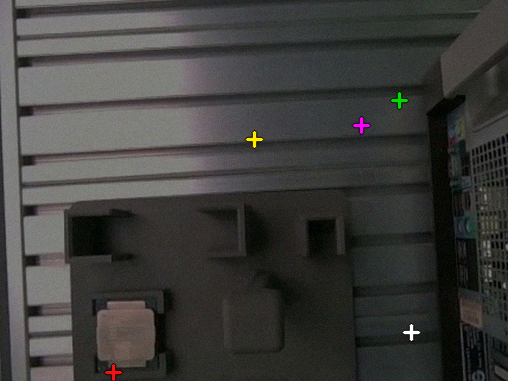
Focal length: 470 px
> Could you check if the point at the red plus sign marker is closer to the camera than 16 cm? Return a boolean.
false
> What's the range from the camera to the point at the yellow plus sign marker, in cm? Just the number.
38
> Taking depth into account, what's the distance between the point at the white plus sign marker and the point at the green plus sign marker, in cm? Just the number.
19
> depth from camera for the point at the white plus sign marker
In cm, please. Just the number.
36
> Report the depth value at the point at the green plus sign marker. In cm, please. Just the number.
38
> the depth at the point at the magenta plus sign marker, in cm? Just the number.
38
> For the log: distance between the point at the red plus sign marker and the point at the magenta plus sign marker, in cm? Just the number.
27
